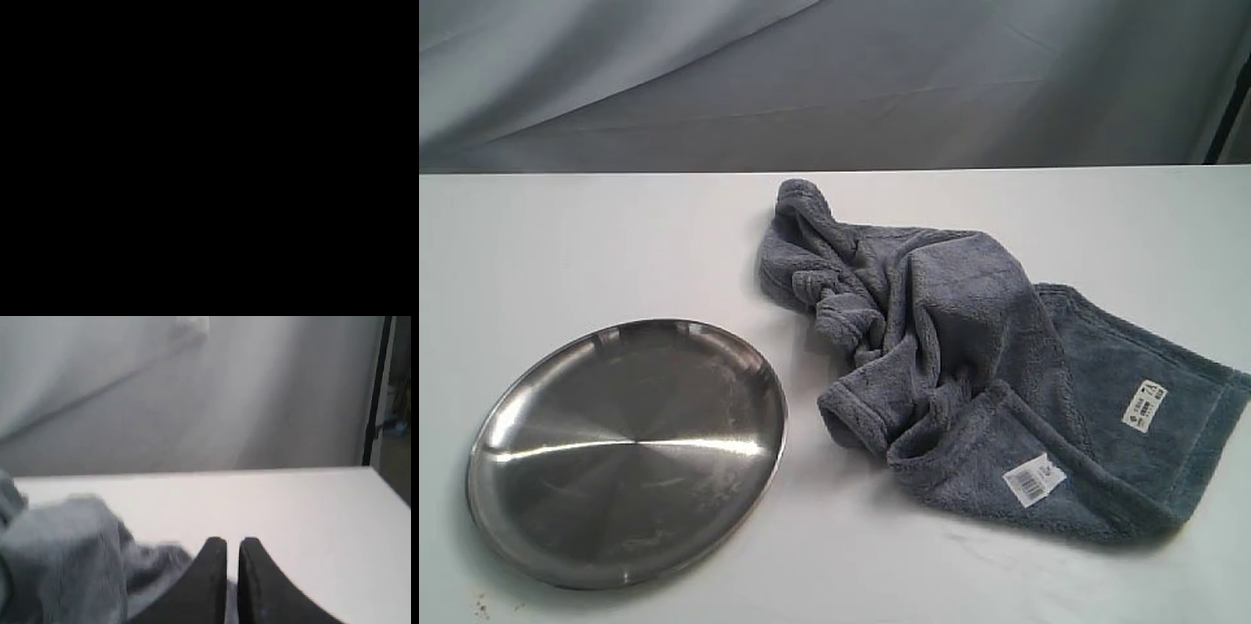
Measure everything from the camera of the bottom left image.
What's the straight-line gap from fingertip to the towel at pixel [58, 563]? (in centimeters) approx. 29.5 cm
